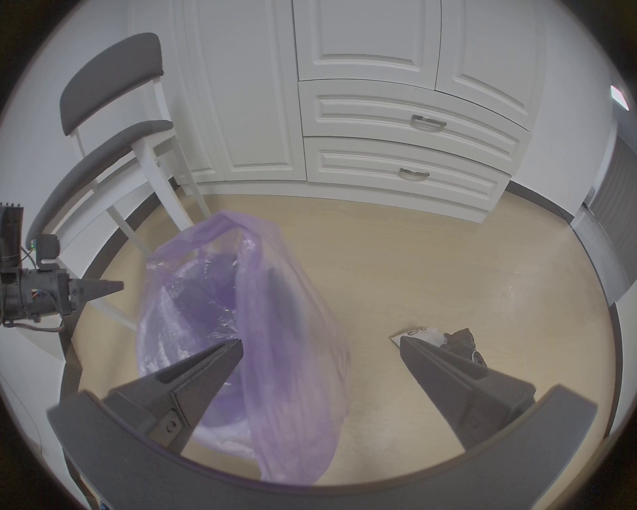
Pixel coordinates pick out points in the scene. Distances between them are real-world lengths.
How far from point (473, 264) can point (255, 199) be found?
921 millimetres

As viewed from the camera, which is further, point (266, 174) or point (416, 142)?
point (266, 174)

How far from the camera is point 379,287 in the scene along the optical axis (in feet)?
1.461

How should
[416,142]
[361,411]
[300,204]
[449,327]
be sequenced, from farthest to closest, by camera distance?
[300,204], [416,142], [449,327], [361,411]

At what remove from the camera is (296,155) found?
0.579 m

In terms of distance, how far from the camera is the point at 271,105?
1.459 feet

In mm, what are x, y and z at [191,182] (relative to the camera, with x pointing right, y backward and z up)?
(-461, -511, 269)

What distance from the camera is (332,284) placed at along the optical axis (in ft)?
1.513

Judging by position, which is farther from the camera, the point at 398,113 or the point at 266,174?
the point at 266,174

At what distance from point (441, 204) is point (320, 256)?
0.534 metres

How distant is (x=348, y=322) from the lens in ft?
1.287

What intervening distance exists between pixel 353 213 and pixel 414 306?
1.301 feet

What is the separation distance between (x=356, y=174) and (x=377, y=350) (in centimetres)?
56.8

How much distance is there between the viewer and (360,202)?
2.277 feet

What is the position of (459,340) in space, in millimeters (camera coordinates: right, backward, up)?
(222, -205, -132)

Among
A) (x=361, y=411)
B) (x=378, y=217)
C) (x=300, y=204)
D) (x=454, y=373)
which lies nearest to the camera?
(x=454, y=373)

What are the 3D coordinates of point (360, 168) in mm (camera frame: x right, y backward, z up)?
(154, -570, 315)

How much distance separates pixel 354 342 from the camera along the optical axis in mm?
360

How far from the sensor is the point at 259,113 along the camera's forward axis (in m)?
0.468

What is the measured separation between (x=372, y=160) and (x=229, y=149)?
569mm

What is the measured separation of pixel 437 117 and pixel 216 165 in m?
0.872

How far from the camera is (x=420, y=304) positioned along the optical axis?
15.82 inches

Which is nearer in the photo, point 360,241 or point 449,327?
point 449,327
